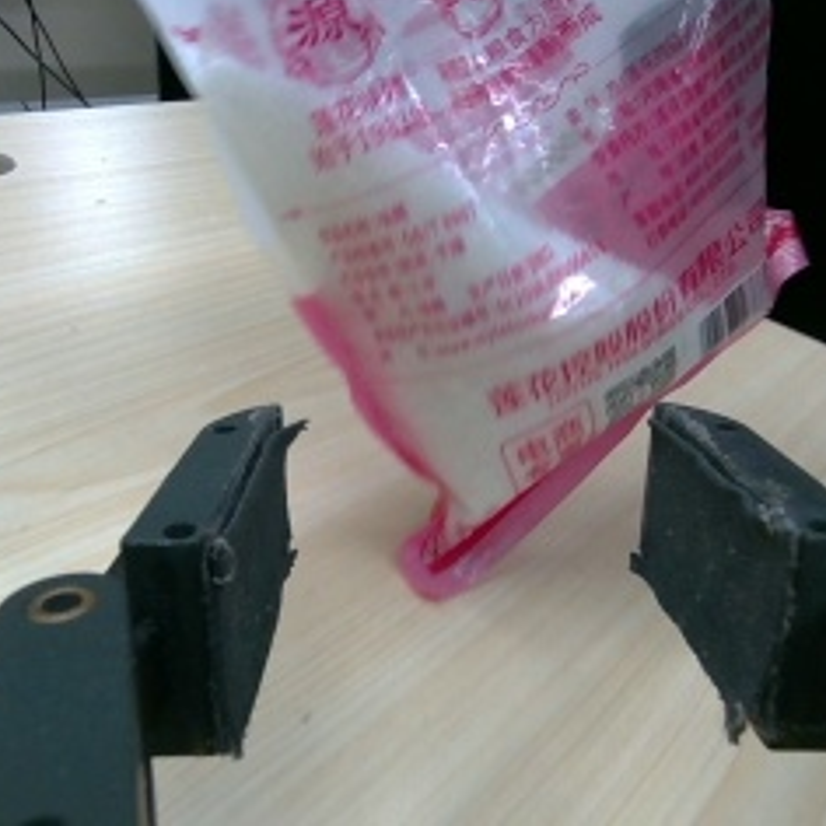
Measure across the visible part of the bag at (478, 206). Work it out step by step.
Actual size ≈ 11.8 cm
Edge pixels: (293, 292), (764, 76)
Size in pixels = sqrt((764 - 293)^2 + (292 - 76)^2) = 518 px
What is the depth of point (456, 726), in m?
0.170
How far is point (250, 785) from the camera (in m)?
0.152
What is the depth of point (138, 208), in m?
0.385
